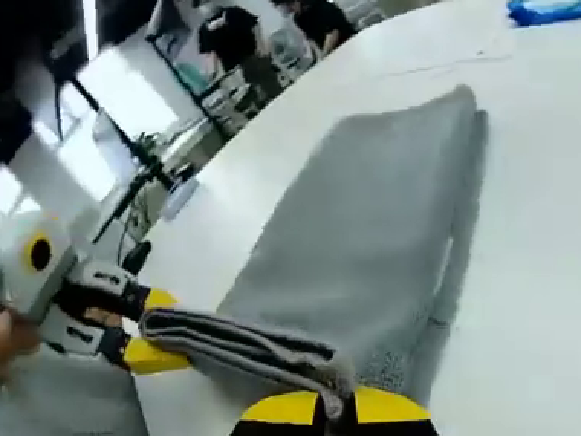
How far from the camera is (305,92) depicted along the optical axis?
76.2 centimetres

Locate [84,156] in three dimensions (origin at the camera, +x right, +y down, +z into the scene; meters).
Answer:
(-2.918, -0.909, 3.843)

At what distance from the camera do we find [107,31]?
11.550ft

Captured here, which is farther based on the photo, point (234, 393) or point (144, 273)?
point (144, 273)

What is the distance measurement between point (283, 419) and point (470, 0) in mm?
984

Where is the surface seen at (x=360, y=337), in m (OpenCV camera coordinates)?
(0.037, 0.065, 0.165)

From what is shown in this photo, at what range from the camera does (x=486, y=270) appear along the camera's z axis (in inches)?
5.91

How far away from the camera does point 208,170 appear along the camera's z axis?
31.96 inches

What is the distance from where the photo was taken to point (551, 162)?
0.164m

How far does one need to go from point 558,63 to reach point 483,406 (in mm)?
347

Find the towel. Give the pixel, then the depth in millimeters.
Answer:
[378, 216], 233 millimeters

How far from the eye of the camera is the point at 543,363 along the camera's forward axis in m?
0.096

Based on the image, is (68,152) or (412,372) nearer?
(412,372)

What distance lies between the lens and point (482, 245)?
163 mm

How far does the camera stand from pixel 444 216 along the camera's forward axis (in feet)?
0.631

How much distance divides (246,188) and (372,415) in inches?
17.28

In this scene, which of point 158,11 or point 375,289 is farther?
point 158,11

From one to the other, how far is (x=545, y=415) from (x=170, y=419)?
28.1cm
